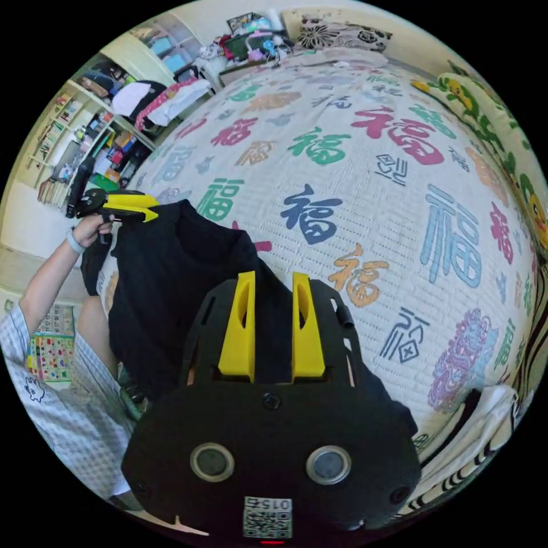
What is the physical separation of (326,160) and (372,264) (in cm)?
18.8

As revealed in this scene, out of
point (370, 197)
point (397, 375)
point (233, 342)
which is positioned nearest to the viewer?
point (233, 342)

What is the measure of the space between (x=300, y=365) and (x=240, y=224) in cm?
22.9

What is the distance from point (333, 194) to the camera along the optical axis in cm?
20.8

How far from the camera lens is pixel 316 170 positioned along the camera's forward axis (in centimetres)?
22.2

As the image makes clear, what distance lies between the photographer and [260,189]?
24.6cm

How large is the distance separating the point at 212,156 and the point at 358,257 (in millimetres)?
402

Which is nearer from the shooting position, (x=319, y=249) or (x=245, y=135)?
(x=319, y=249)

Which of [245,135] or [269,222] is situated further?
[245,135]

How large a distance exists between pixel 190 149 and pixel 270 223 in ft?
1.390

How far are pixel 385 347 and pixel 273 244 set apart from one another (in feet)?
0.661

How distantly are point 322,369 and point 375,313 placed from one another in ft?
0.502

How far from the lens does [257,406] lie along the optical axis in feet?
0.141

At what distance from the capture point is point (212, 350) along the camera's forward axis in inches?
2.59

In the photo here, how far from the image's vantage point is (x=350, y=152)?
8.28 inches

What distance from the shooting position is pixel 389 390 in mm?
148

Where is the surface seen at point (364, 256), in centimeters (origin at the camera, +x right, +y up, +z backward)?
(11.5, 2.9, -18.4)

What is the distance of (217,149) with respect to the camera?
0.317 metres

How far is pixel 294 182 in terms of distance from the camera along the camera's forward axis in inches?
8.99

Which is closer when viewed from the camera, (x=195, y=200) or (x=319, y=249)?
(x=319, y=249)

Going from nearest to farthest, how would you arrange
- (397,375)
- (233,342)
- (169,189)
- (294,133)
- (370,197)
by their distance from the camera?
1. (233,342)
2. (397,375)
3. (370,197)
4. (294,133)
5. (169,189)

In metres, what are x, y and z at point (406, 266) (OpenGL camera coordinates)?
(0.171, 0.016, -0.166)

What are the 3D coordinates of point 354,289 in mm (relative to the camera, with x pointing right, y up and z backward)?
(99, -14, -182)
